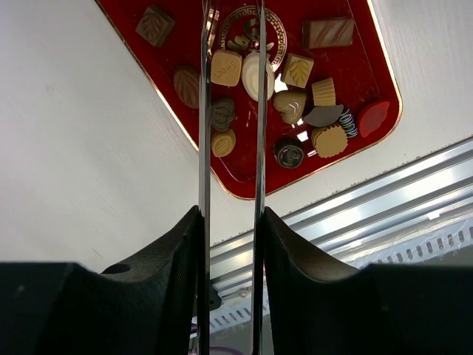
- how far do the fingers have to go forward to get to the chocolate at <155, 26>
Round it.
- Close to 14 cm.
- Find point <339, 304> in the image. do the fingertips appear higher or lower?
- The fingertips are higher in the image.
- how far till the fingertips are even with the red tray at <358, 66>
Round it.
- 14 cm ahead.
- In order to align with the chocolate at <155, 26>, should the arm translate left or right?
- Going by the photo, left.
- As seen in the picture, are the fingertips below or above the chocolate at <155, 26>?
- In the picture, the fingertips are below the chocolate at <155, 26>.
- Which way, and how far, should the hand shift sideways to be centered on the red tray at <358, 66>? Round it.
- 10 cm to the right or so.
